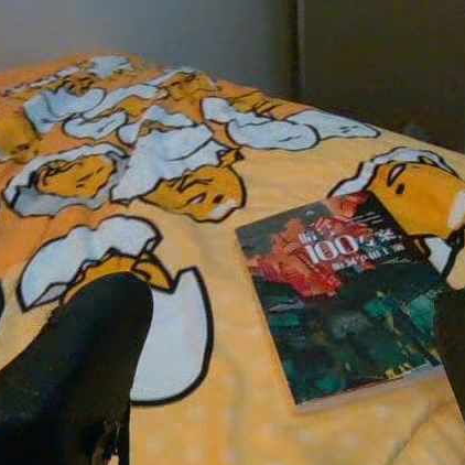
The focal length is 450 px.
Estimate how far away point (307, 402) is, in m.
0.276
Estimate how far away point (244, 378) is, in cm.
29.6
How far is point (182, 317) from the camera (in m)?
0.343
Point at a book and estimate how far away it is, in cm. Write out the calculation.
Pixel: (346, 285)
Opposite edges: (268, 324), (432, 268)
Span in pixels = √((432 - 268)² + (324 - 268)²) = 173 px
True span ≈ 13.6 cm
Distance from the camera = focal length × true span / span in pixels = 450 × 13.6 / 173 = 35.4 cm
